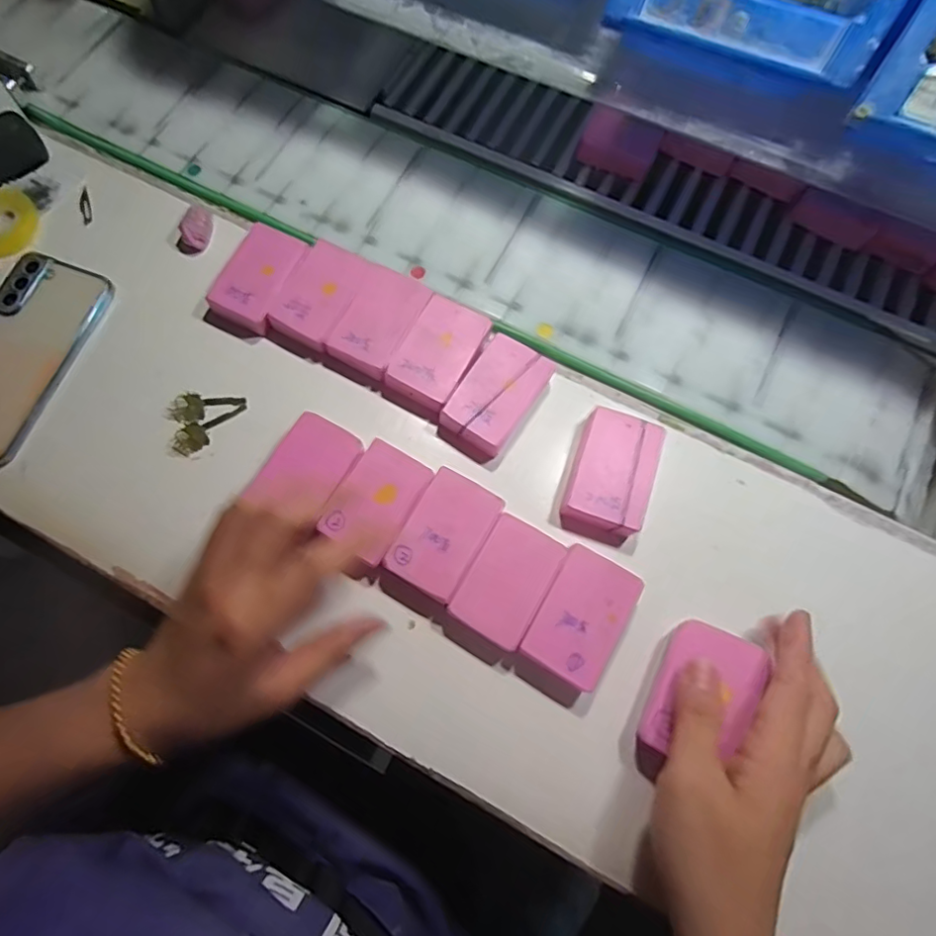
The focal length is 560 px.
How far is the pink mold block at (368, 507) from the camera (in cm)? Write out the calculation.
Edge pixels: (423, 464), (353, 576)
True size ≈ 8.0 cm
Size in pixels = sqrt((423 - 353)^2 + (576 - 464)^2) = 132 px
Distance = focal length * true size / size in pixels = 560 * 8.0 / 132 = 33.9 cm
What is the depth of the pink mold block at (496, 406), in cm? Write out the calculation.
Edge pixels: (530, 348), (461, 451)
True size ≈ 8.0 cm
Size in pixels = sqrt((530 - 461)^2 + (451 - 348)^2) = 124 px
Distance = focal length * true size / size in pixels = 560 * 8.0 / 124 = 36.1 cm
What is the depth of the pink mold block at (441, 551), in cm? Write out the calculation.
Edge pixels: (473, 481), (401, 602)
True size ≈ 8.4 cm
Size in pixels = sqrt((473 - 401)^2 + (602 - 481)^2) = 141 px
Distance = focal length * true size / size in pixels = 560 * 8.4 / 141 = 33.4 cm
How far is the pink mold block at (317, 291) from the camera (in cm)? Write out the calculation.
Edge pixels: (342, 249), (289, 343)
True size ≈ 7.3 cm
Size in pixels = sqrt((342 - 289)^2 + (343 - 249)^2) = 108 px
Distance = focal length * true size / size in pixels = 560 * 7.3 / 108 = 37.9 cm
